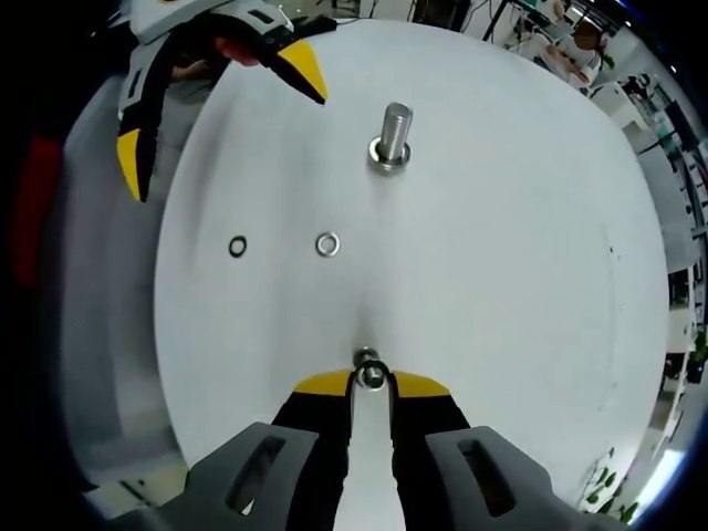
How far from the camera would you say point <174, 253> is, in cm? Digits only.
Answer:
17.7
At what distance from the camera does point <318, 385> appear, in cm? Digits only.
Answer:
8.6
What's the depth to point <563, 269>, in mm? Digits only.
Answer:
190
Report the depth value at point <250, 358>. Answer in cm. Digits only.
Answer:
16.6
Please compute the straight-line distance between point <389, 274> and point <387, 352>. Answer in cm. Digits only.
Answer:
6.0
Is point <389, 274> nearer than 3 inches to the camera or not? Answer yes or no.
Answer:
no
